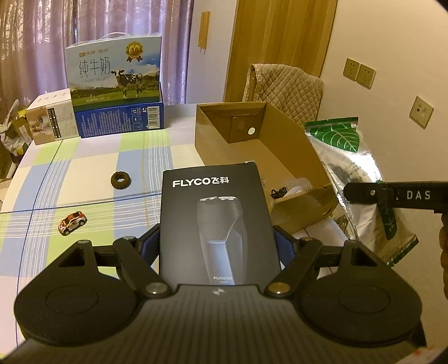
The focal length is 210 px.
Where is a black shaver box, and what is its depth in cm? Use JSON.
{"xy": [215, 221], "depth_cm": 13.5}
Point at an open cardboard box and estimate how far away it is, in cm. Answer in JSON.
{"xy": [283, 145], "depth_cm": 54.2}
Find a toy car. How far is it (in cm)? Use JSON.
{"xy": [72, 222], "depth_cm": 32.6}
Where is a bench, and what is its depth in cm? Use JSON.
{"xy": [84, 165], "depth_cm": 46.5}
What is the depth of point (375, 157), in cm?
68.7
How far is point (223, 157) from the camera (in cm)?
39.6
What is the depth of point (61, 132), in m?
0.514
